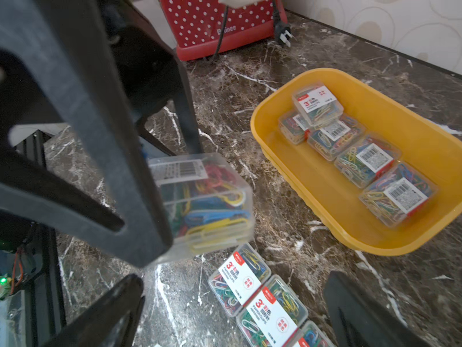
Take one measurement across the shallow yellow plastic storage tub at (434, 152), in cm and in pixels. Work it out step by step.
Physical size ~ 24.7 cm
Opposite edges: (299, 75), (437, 232)
Size in the image = sqrt((437 - 299)**2 + (232 - 75)**2) = 209 px
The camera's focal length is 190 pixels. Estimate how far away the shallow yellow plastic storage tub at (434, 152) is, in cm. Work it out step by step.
Depth = focal length * physical size / size in the image = 190 * 24.7 / 209 = 22.5 cm
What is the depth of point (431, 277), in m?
0.217
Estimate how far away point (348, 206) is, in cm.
26.4
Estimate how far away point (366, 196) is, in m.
0.250
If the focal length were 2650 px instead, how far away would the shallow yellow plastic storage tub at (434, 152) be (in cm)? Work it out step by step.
Depth = focal length * physical size / size in the image = 2650 * 24.7 / 209 = 313.2 cm
